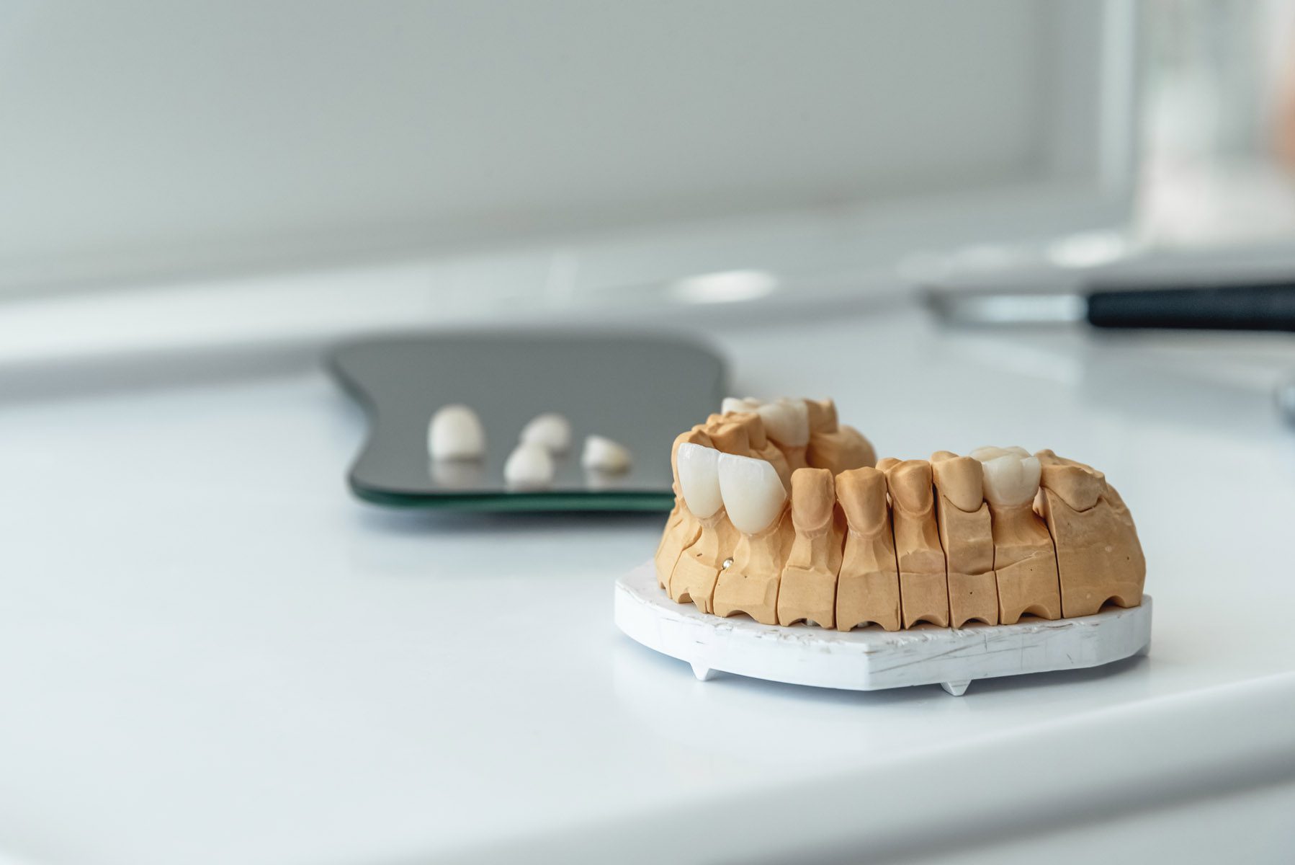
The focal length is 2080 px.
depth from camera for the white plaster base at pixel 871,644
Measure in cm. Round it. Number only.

26

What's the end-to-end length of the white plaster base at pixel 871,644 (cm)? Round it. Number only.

7

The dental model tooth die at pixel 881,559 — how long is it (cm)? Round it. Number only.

6

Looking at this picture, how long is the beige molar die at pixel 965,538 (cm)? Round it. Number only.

2

